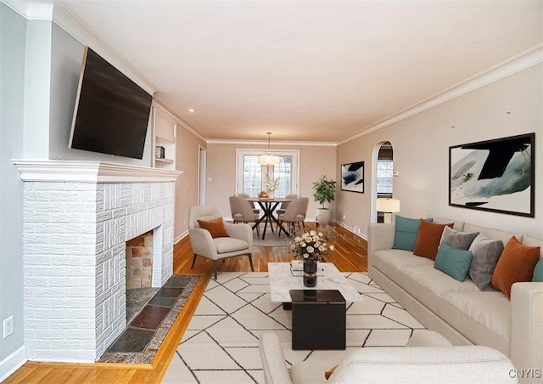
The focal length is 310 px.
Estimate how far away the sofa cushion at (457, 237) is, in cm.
303.1
